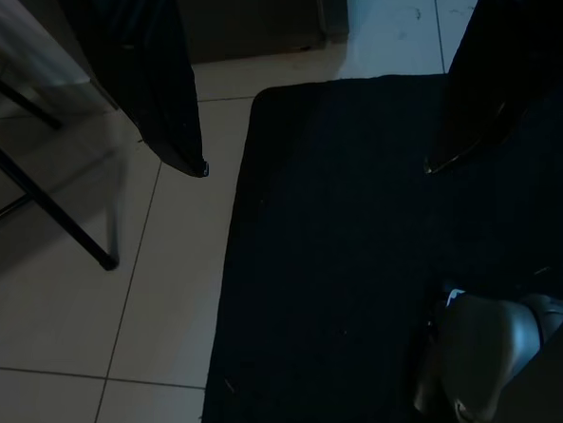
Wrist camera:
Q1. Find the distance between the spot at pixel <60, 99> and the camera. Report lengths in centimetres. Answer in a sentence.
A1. The z-distance from the camera to the spot at pixel <60, 99> is 88.4 centimeters.

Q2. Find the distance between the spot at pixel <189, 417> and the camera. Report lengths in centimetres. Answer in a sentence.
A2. The z-distance from the camera to the spot at pixel <189, 417> is 56.8 centimeters.

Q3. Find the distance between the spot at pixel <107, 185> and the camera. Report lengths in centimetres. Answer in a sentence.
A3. The z-distance from the camera to the spot at pixel <107, 185> is 80.9 centimeters.

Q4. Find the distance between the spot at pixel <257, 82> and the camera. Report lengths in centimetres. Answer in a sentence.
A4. The z-distance from the camera to the spot at pixel <257, 82> is 84.7 centimeters.

